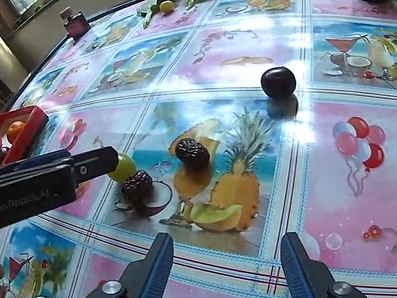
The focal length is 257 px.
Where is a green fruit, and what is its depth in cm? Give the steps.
Position in the image: (123, 167)
Opposite edges: (116, 182), (130, 157)
Size in pixels = √((130 - 116)² + (182 - 157)²) = 29 px
True size ≈ 2.2 cm
Distance from the camera = focal length · true size / size in pixels = 257 · 2.2 / 29 = 19.5 cm
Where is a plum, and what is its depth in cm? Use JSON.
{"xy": [279, 81], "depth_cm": 18.6}
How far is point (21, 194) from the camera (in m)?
0.094
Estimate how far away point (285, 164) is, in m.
0.171
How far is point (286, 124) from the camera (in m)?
0.188
